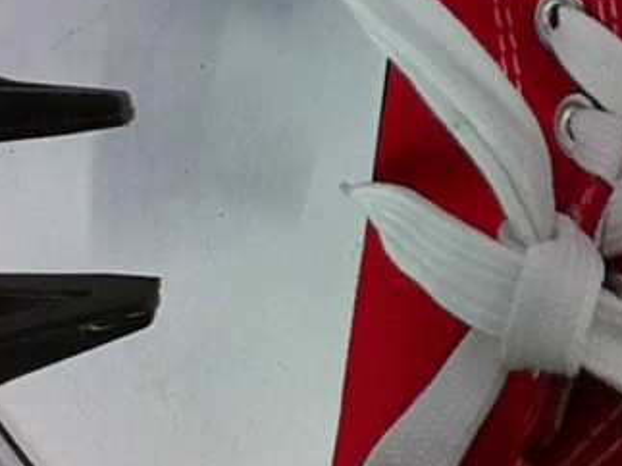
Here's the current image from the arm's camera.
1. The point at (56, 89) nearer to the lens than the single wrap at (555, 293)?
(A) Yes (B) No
B
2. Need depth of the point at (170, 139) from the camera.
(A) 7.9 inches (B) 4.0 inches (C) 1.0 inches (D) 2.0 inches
A
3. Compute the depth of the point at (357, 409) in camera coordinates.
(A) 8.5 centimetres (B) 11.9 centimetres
B
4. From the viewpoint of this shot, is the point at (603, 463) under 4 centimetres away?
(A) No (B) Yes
A
